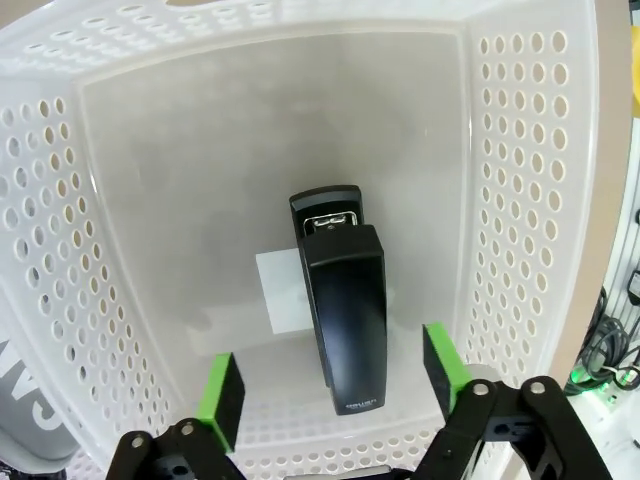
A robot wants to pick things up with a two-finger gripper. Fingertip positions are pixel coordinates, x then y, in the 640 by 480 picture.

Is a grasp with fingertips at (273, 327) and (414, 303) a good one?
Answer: Yes

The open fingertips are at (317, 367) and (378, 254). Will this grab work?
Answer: No

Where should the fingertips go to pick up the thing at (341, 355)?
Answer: [[294, 324], [394, 304]]

